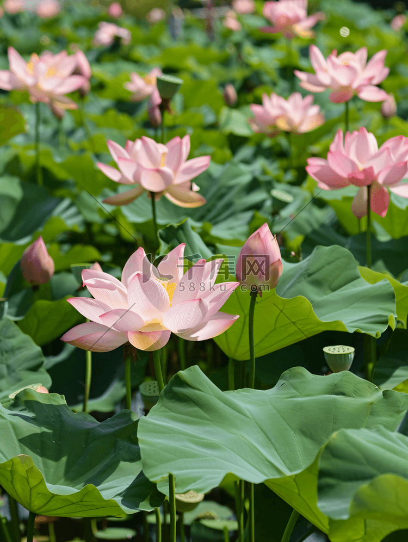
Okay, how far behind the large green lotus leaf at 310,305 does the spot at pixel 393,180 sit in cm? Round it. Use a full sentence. The distance from the camera to the spot at pixel 393,180 exceeds that to the large green lotus leaf at 310,305 by 17 centimeters.
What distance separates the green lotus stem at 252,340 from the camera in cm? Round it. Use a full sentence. Along the camera's viewing axis, the green lotus stem at 252,340 is 109 centimeters out.
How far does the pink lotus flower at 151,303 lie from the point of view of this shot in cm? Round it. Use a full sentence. The z-distance from the camera to the pink lotus flower at 151,303 is 99 centimeters.
